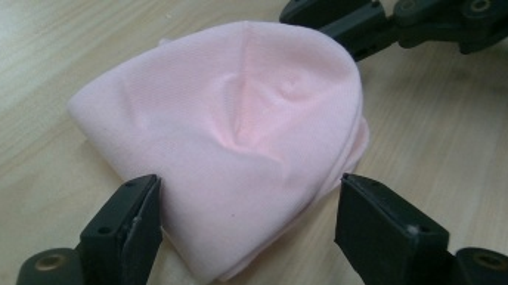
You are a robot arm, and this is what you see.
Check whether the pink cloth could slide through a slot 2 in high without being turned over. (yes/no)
Yes
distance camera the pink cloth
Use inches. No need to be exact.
Approximately 5 in.
